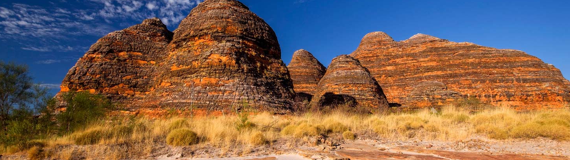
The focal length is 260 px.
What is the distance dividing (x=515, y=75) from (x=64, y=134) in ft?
109

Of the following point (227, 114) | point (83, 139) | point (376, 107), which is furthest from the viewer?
point (376, 107)

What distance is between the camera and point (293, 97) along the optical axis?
14.9m

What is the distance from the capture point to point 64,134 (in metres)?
6.52

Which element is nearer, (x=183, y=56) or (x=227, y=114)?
(x=227, y=114)

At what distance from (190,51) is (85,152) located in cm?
1049

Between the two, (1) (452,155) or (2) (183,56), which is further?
(2) (183,56)

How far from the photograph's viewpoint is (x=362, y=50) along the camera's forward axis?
120 feet

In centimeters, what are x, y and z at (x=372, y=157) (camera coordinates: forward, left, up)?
(439, -149, -132)

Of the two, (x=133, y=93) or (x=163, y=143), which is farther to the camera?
(x=133, y=93)

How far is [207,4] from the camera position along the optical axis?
665 inches

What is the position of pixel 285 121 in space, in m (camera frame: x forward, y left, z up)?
(9.29, 0.00, -1.52)

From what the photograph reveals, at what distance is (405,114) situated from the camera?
12.3 metres

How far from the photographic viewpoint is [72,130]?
6.79 metres

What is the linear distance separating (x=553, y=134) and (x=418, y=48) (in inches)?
1166

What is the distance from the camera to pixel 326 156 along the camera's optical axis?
14.0ft

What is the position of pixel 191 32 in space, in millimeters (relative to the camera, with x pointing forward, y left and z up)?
(14973, 5451, 2761)

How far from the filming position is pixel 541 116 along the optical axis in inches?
319

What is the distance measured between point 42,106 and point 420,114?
14.3 metres

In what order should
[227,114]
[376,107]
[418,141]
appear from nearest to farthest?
[418,141] → [227,114] → [376,107]

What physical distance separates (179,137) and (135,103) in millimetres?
11631

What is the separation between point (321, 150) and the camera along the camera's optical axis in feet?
16.8

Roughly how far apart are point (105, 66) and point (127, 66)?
121 cm
